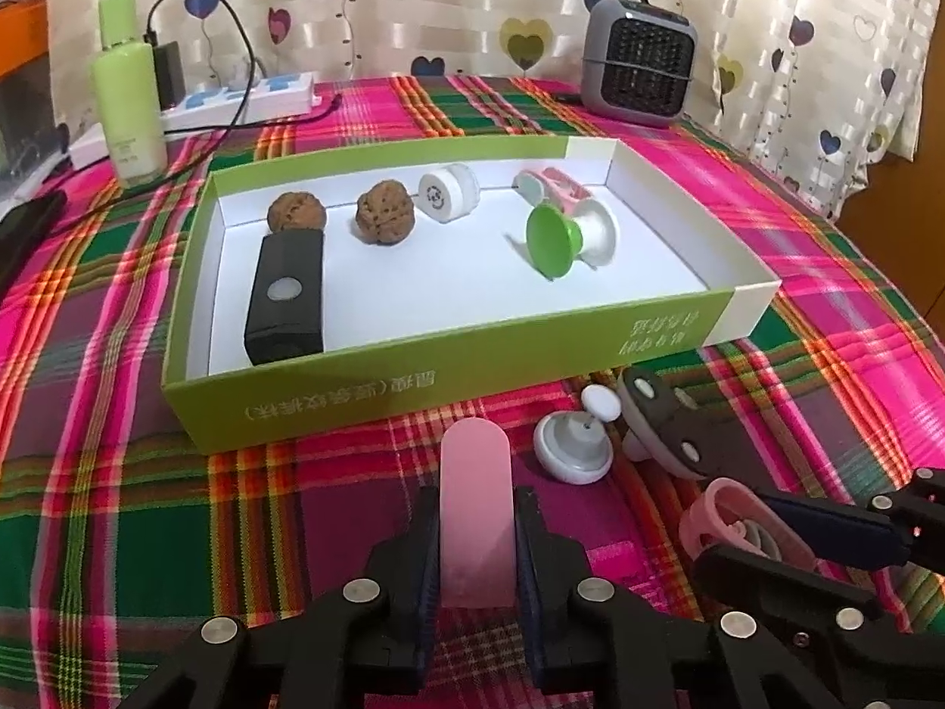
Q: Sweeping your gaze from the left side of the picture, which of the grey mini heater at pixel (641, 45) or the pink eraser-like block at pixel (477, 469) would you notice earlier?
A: the pink eraser-like block
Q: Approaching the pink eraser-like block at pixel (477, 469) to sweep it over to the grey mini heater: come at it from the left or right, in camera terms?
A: left
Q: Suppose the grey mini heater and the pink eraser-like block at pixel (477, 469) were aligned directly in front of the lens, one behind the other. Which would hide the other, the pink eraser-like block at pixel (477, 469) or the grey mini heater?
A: the pink eraser-like block
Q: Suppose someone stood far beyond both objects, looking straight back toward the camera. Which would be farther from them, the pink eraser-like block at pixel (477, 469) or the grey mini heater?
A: the pink eraser-like block
